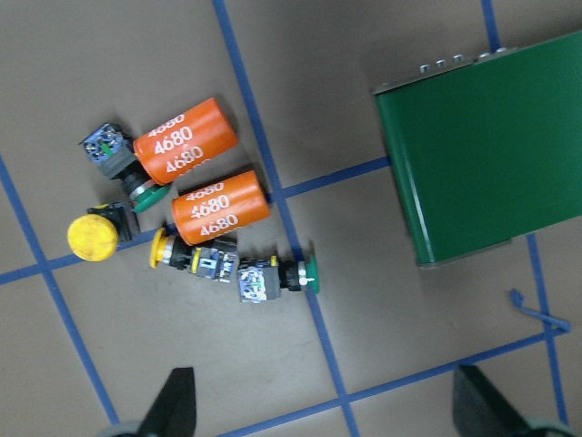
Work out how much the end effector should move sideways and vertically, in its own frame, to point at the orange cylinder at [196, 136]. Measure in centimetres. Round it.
9 cm to the left; 11 cm up.

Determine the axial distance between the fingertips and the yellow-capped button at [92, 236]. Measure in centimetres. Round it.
18 cm.

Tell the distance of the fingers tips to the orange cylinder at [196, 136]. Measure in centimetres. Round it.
25 cm.

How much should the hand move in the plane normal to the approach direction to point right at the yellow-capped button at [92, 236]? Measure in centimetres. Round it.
17 cm to the left; 3 cm up.

